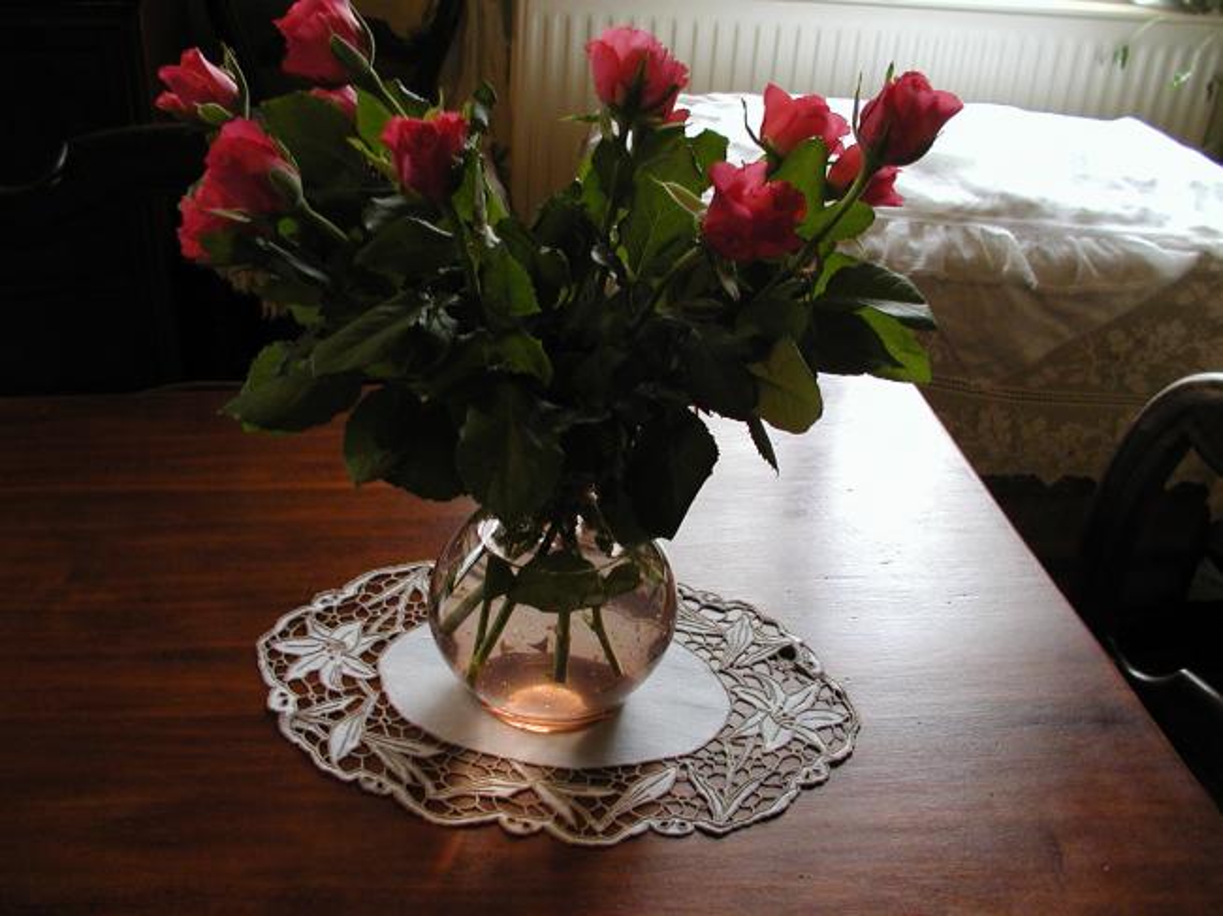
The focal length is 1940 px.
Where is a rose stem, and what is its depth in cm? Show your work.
Pixel: (501, 619)
Opposite edges: (467, 681), (555, 523)
Span in pixels = √((555 - 467)² + (681 - 523)²) = 181 px
Actual span ≈ 9.8 cm
Distance from the camera = focal length × actual span / span in pixels = 1940 × 9.8 / 181 = 105.0 cm
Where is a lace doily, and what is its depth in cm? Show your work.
Pixel: (529, 794)
Opposite edges: (270, 698), (851, 749)
Span in pixels = √((851 - 270)² + (749 - 698)²) = 583 px
Actual span ≈ 32.1 cm
Distance from the camera = focal length × actual span / span in pixels = 1940 × 32.1 / 583 = 106.8 cm
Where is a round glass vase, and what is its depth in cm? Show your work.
Pixel: (550, 619)
Opposite edges: (429, 602), (672, 636)
Span in pixels = √((672 - 429)² + (636 - 602)²) = 245 px
Actual span ≈ 13.2 cm
Distance from the camera = focal length × actual span / span in pixels = 1940 × 13.2 / 245 = 104.5 cm
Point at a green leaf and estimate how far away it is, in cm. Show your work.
Pixel: (508, 454)
Opposite edges: (497, 388), (520, 520)
Span in pixels = √((520 - 497)² + (520 - 388)²) = 134 px
Actual span ≈ 6.3 cm
Distance from the camera = focal length × actual span / span in pixels = 1940 × 6.3 / 134 = 91.2 cm
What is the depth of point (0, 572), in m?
1.165
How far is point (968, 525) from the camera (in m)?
1.275
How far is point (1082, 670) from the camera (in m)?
1.141
